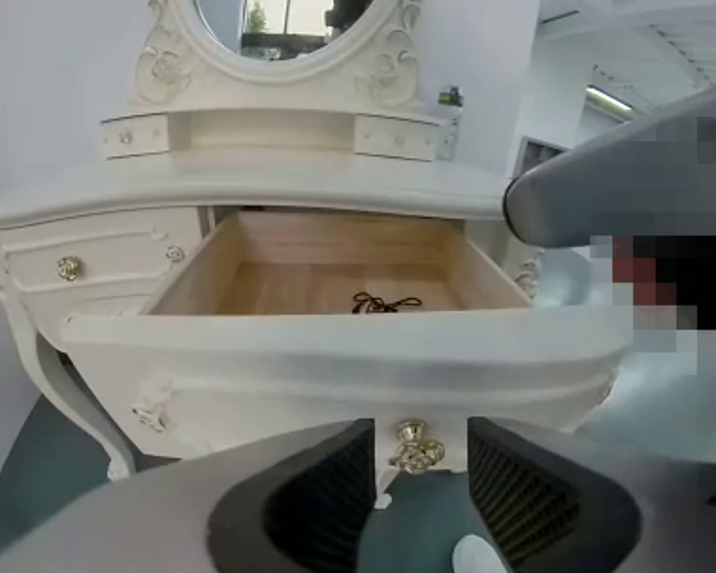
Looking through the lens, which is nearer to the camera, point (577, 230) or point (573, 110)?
point (577, 230)

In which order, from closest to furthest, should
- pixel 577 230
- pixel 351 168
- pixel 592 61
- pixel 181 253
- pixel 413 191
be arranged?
pixel 577 230 < pixel 413 191 < pixel 181 253 < pixel 351 168 < pixel 592 61

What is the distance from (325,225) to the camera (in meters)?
0.393

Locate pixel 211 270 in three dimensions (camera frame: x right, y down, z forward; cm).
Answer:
(-15.8, -1.7, 30.4)

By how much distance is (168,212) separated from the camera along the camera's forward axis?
1.037 ft

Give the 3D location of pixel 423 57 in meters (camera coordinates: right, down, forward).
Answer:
(0.125, -0.535, 0.545)

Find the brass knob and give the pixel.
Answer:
(417, 447)

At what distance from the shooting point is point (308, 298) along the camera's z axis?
347 mm

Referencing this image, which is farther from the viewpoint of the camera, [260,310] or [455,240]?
[455,240]

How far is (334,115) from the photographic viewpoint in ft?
1.871

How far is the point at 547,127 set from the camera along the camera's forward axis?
3.103 meters

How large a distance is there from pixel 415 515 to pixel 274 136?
0.797 meters

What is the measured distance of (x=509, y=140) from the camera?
0.662 m

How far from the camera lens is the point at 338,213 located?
0.384m

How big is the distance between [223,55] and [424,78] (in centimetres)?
45.3

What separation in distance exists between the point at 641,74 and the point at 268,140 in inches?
210.93

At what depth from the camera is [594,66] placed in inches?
102.07

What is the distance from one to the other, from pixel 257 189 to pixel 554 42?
15.201 feet
